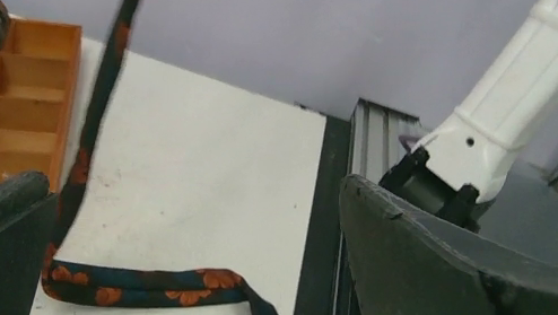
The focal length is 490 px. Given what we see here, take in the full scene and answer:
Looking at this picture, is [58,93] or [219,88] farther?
[219,88]

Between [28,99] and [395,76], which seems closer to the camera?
[28,99]

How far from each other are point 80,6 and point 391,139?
0.518 m

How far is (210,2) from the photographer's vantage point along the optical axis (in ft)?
2.308

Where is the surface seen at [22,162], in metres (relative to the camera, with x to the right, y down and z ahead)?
(-0.248, 0.005, 0.443)

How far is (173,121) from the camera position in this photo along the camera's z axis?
61.0 cm

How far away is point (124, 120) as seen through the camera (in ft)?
1.913

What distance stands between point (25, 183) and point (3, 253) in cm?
2.1

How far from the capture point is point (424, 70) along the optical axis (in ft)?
2.384

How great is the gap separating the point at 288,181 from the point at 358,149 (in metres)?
0.133

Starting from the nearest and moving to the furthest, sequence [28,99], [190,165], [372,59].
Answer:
[28,99], [190,165], [372,59]

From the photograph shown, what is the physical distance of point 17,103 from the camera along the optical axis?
0.490 m

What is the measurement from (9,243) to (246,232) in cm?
40.8

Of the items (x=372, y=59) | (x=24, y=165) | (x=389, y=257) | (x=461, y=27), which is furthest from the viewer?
(x=372, y=59)

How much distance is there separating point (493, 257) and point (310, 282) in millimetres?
419

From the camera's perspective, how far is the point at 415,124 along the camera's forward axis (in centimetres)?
76.7

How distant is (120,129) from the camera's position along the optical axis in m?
0.569

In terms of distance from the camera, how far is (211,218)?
0.513m

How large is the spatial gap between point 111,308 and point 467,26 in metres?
0.564

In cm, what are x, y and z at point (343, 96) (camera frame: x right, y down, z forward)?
(9.7, -9.4, 76.9)

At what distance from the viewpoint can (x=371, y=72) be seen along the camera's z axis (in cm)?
73.8

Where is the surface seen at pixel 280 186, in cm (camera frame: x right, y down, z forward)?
(0.0, 3.4, 57.9)
